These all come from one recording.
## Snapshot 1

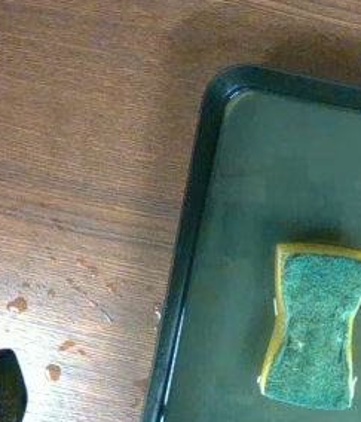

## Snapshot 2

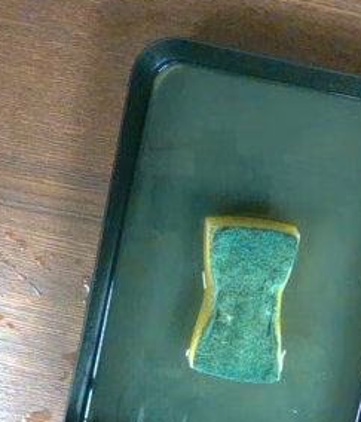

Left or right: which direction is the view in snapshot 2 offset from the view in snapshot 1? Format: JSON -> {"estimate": "right"}
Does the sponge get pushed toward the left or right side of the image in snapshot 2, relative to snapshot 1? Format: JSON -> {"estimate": "left"}
